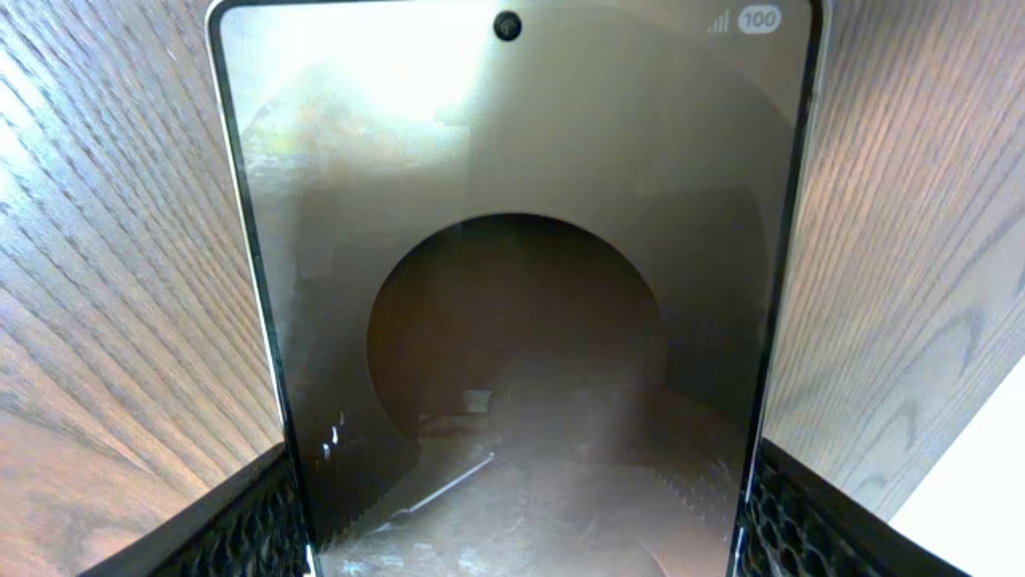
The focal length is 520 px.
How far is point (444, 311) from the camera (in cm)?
8.0
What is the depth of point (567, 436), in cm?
8.5
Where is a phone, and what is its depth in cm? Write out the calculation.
Location: (518, 159)
Edges: (255, 287), (780, 287)
Apparent size = 780 - 255 = 525 px
True size ≈ 7.9 cm
Distance = focal length × true size / apparent size = 520 × 7.9 / 525 = 7.8 cm
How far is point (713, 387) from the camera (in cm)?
8.1
